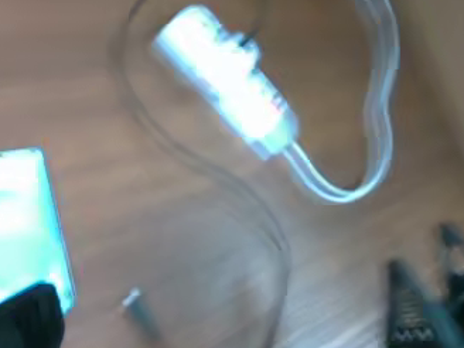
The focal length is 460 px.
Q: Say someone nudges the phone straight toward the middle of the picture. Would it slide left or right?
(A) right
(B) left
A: (A)
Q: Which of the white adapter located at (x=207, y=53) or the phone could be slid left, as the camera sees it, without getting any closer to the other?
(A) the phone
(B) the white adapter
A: (A)
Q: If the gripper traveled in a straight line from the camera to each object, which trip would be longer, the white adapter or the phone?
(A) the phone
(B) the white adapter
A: (B)
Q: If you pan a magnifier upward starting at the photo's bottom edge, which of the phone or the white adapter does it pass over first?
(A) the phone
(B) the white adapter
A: (A)
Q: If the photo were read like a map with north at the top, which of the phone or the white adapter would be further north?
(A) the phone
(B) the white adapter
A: (B)
